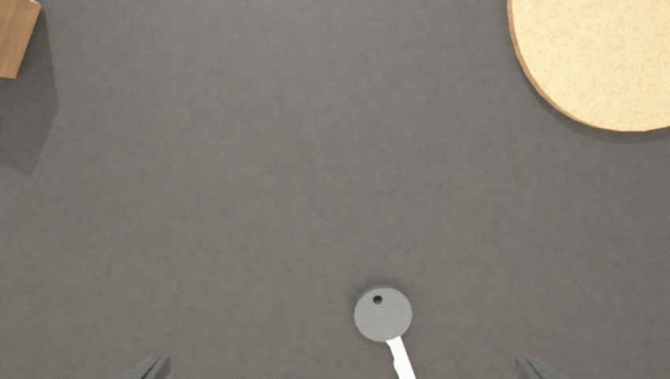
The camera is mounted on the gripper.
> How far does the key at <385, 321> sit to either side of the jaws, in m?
Right: 0.018 m.
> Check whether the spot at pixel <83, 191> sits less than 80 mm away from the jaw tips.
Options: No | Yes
No
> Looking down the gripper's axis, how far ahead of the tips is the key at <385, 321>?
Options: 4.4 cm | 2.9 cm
4.4 cm
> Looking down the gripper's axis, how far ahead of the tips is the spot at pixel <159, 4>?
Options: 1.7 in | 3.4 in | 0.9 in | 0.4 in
1.7 in
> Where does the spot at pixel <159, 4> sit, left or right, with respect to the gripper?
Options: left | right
left
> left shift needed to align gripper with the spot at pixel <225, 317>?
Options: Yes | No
Yes
